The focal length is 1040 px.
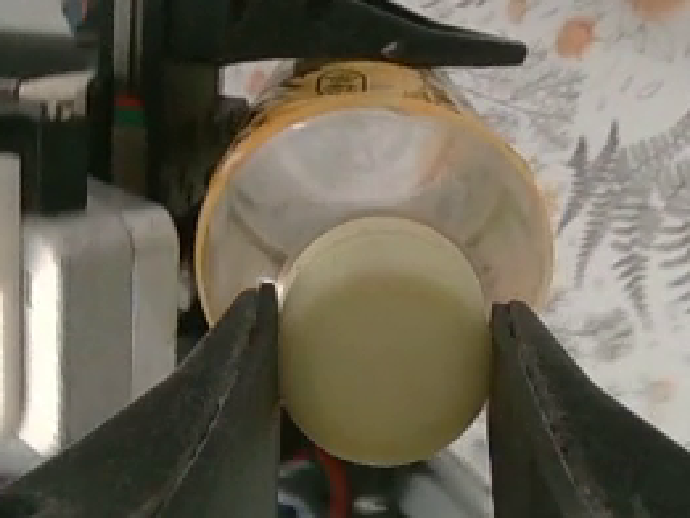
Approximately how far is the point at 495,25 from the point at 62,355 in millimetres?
409

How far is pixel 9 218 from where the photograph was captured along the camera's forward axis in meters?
0.168

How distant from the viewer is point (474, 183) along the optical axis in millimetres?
176

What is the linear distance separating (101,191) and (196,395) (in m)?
0.093

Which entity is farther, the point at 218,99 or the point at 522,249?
the point at 218,99

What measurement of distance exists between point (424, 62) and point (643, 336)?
0.223m

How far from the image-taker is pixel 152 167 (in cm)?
22.6

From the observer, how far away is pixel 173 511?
7.5 centimetres

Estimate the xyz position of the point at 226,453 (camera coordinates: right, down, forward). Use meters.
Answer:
(-0.010, 0.016, 0.090)

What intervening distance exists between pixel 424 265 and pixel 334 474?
0.447 metres

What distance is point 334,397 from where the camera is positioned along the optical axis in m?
0.139

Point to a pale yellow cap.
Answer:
(382, 336)

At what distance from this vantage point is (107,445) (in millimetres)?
92

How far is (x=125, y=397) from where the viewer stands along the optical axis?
0.182 m

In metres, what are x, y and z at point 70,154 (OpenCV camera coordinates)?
(-0.045, -0.017, 0.171)

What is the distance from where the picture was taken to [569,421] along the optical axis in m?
0.096

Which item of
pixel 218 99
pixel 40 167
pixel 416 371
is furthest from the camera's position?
pixel 218 99

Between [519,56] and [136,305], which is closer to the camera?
[136,305]
